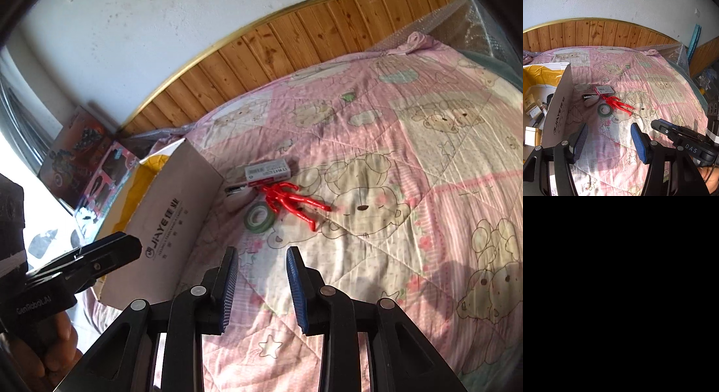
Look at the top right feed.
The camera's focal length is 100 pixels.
Planning a pinch grasp on the tape roll at (604,110): how wide is it?
A) 106 mm B) 12 mm C) 51 mm D) 25 mm
Answer: C
Tell me how far into the scene the open cardboard box at (558,106) sits, measured from the camera.
A) 513 mm B) 323 mm C) 817 mm D) 203 mm
Answer: D
What is the depth value of the stapler at (590,100)?
A) 164 mm B) 313 mm C) 45 mm D) 86 mm
Answer: B
